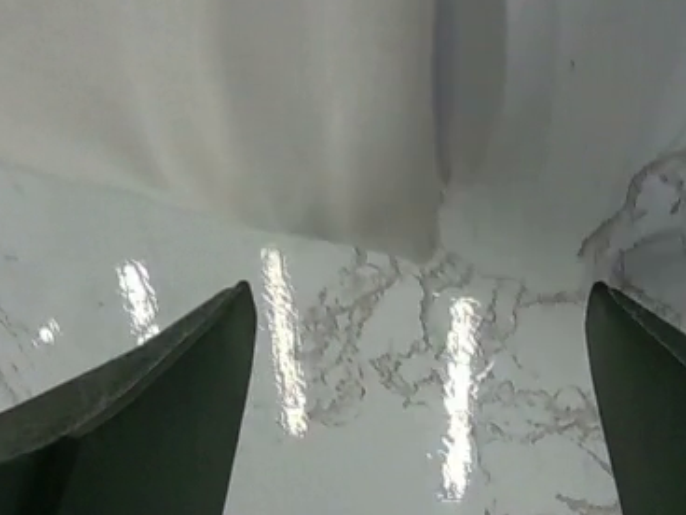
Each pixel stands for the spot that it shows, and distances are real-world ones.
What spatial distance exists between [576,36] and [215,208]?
0.290 feet

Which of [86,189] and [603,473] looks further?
[86,189]

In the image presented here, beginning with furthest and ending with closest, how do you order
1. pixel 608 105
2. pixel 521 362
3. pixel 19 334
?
pixel 19 334 → pixel 521 362 → pixel 608 105

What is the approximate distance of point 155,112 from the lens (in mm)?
156

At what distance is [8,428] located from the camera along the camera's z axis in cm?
8.8

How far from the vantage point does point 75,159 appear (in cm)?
17.1

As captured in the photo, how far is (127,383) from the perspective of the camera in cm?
10.1

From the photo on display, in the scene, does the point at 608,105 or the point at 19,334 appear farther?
the point at 19,334

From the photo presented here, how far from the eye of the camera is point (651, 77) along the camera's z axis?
12.2cm

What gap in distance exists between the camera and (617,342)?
122 millimetres

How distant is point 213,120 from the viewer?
153 mm

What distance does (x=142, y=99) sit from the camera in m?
0.156

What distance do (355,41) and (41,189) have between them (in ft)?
0.439

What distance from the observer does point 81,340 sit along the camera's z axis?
0.875ft

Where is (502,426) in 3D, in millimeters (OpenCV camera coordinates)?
(41, 43, 187)

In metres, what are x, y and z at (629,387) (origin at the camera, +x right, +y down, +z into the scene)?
(0.047, 0.021, 0.116)

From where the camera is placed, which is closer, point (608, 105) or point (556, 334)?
point (608, 105)

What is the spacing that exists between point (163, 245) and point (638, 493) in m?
0.148

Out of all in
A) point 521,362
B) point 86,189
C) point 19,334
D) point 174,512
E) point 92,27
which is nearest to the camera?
point 174,512

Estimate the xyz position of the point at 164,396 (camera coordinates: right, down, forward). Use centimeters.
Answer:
(-2.4, 1.9, 10.3)

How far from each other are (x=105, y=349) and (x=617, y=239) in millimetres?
184

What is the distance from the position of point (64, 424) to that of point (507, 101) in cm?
9.5

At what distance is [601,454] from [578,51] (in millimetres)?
101
